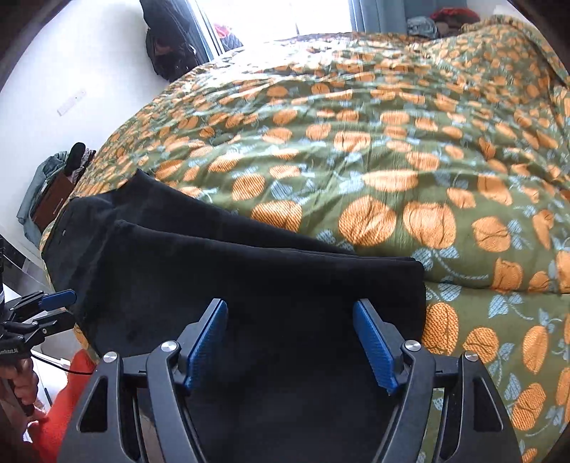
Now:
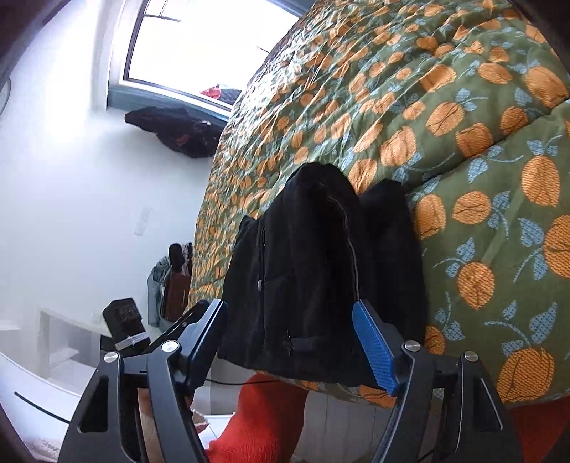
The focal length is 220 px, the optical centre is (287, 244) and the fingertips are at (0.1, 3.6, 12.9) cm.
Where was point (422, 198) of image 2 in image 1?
[437, 302]
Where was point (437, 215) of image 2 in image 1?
[448, 334]
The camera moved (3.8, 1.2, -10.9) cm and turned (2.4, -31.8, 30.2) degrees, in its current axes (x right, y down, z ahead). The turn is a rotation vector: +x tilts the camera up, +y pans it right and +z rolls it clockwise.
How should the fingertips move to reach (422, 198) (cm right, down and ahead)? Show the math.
Same point in image 1: (437, 302)
Lens distortion: too large to triangulate
Depth by eye ≈ 15.3 cm
Right of the camera ≈ 11.0 cm
Down from the camera ≈ -3.8 cm
Offset = (right, down, depth) − fingertips = (11.0, -3.8, 15.3) − (0.1, 3.6, 12.9) = (10.9, -7.4, 2.4) cm
Would the fingertips close on that exact spot? no
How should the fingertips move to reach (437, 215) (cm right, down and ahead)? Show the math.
Same point in image 1: (448, 334)
Lens distortion: too large to triangulate
Depth by eye ≈ 13.6 cm
Right of the camera ≈ 11.2 cm
Down from the camera ≈ -2.2 cm
Offset = (right, down, depth) − fingertips = (11.2, -2.2, 13.6) − (0.1, 3.6, 12.9) = (11.1, -5.8, 0.7) cm
Would the fingertips close on that exact spot? no
